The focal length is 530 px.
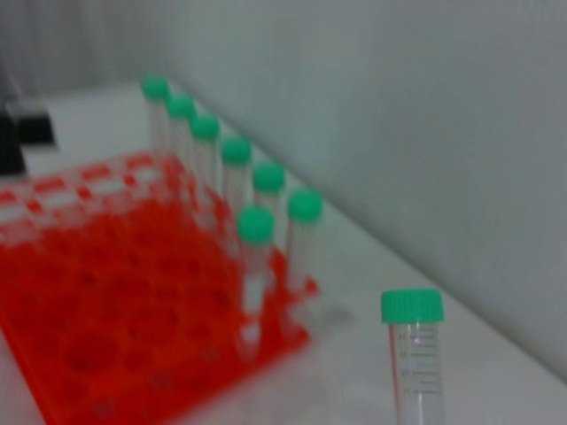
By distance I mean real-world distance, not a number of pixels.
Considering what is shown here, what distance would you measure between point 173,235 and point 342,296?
0.149 meters

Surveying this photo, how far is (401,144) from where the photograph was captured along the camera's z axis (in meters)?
0.472

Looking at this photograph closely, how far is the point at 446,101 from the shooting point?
0.423 m

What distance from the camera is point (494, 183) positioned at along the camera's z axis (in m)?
0.415

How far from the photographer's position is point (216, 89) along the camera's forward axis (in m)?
0.666

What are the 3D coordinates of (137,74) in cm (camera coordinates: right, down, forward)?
(-22.8, -20.9, 81.2)

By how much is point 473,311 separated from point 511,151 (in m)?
0.150

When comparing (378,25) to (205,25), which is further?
(205,25)

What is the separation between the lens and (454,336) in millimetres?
435

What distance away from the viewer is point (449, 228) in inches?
18.21

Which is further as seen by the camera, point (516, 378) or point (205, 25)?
point (205, 25)

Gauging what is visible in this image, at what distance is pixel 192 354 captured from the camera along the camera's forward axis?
13.29 inches

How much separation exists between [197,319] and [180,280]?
0.042 metres

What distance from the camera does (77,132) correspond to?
1.987ft

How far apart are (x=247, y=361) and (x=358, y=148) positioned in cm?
23.6

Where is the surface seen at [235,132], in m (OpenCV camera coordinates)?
(-0.067, -0.100, 0.658)

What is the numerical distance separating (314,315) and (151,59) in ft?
1.640

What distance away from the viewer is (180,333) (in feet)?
1.145

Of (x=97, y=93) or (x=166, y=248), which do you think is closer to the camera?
(x=166, y=248)

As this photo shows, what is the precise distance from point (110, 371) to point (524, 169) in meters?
0.312

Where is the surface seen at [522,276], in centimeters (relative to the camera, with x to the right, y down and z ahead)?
(18.3, 4.9, 42.5)
